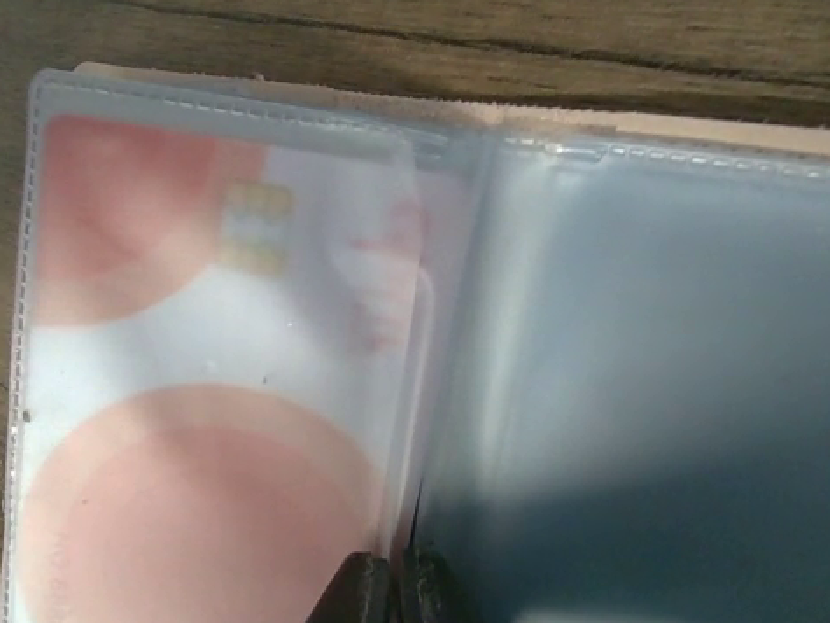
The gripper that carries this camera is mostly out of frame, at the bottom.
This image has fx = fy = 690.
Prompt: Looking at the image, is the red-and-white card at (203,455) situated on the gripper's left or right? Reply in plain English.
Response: To reach the red-and-white card at (203,455), the hand has to go left.

